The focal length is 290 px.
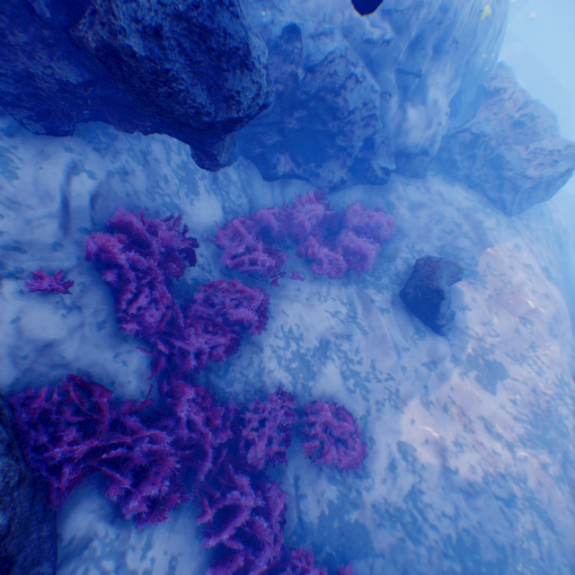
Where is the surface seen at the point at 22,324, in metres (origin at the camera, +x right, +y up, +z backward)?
(-3.34, -0.47, -3.61)

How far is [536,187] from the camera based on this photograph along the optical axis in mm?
11227

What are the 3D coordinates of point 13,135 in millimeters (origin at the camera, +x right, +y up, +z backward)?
(-4368, 2431, -4590)

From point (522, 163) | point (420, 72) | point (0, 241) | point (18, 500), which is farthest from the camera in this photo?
point (522, 163)

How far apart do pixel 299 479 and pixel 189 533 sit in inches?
87.3

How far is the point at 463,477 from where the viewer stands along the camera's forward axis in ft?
20.5

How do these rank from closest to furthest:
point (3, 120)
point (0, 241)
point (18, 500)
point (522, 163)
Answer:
point (18, 500), point (0, 241), point (3, 120), point (522, 163)

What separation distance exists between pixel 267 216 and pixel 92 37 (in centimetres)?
489

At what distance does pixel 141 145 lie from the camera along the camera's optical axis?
6195 millimetres

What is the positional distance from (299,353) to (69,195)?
540cm

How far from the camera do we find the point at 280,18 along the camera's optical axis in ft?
21.3

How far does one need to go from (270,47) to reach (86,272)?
6.33 metres

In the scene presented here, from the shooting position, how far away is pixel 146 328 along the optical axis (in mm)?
4840

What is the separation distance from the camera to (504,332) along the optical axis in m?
8.42

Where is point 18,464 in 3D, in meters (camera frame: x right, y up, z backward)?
(-2.36, -1.56, -2.52)

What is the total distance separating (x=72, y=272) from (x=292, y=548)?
225 inches

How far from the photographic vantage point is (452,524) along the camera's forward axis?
5828 mm

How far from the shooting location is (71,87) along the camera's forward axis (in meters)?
4.02

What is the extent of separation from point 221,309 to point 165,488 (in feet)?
10.3

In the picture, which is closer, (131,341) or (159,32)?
(159,32)

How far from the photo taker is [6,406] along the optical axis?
287 centimetres

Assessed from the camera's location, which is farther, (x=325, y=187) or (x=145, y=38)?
(x=325, y=187)

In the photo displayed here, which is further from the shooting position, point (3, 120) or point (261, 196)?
point (261, 196)
